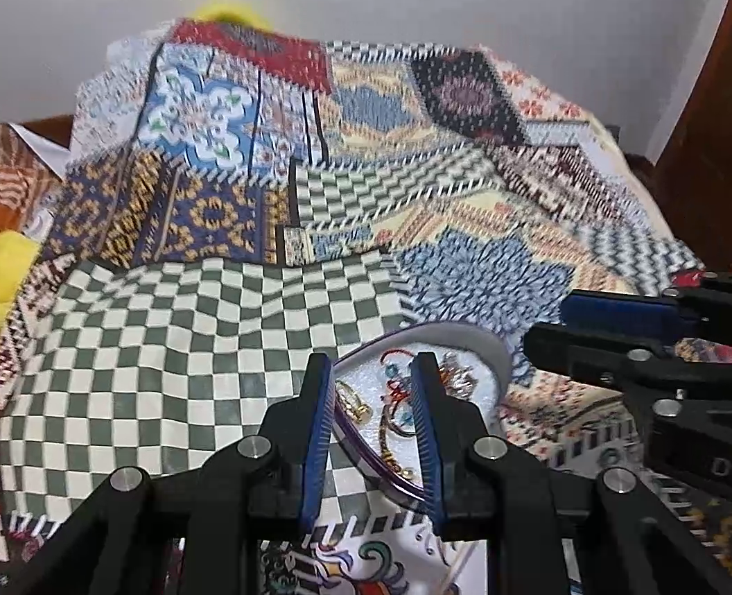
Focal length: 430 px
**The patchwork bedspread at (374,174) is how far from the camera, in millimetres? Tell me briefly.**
441 millimetres.

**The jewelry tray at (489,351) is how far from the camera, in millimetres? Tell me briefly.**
231 millimetres.

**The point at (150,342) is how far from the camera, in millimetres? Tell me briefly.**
223 millimetres.

